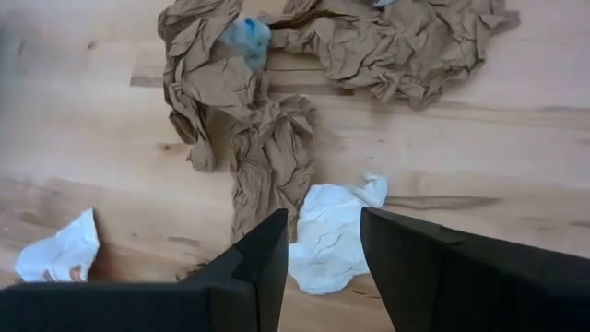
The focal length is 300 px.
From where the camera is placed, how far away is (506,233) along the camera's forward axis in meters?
0.17

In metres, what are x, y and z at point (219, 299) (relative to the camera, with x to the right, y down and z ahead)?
(-0.012, 0.021, 0.047)

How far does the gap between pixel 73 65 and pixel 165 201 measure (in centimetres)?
17.8

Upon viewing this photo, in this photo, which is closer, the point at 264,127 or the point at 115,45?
the point at 264,127

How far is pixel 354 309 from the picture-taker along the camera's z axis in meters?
0.18

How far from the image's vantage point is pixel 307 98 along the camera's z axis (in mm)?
214

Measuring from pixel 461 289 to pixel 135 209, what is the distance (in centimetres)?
24.6

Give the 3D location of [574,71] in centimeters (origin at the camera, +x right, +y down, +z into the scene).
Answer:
(16.0, -5.5, 17.0)

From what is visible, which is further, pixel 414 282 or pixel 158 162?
pixel 158 162

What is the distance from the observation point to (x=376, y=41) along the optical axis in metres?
0.19

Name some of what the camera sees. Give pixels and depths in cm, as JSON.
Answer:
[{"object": "white paper wad", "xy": [327, 234], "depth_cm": 17.4}]

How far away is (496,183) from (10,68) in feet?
1.48

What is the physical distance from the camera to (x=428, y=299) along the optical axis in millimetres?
59

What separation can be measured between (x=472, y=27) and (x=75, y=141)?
32.5 cm

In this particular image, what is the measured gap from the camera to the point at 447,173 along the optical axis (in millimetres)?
180

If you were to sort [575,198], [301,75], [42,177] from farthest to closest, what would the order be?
1. [42,177]
2. [301,75]
3. [575,198]

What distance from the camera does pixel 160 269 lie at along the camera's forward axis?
224mm

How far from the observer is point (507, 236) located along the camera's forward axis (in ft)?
0.55
